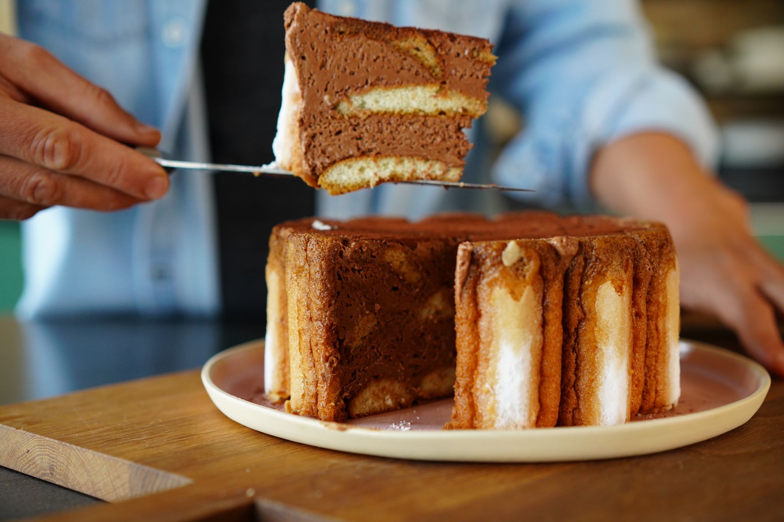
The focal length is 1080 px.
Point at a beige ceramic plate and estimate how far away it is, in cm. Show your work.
Pixel: (425, 439)
Edges: (229, 415), (758, 408)
Span in the image = sqrt((758 - 229)**2 + (415 - 408)**2) = 529 px
True span ~ 22.9 cm
Depth = focal length * true span / span in the image = 1080 * 22.9 / 529 = 46.8 cm
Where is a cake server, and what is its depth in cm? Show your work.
Pixel: (284, 172)
Edges: (139, 150), (531, 191)
Span in the image = sqrt((531 - 139)**2 + (191 - 150)**2) = 394 px
True span ~ 20.4 cm
Depth = focal length * true span / span in the image = 1080 * 20.4 / 394 = 55.9 cm
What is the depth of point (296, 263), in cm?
53.4
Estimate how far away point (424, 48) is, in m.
0.534
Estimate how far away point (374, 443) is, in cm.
44.9
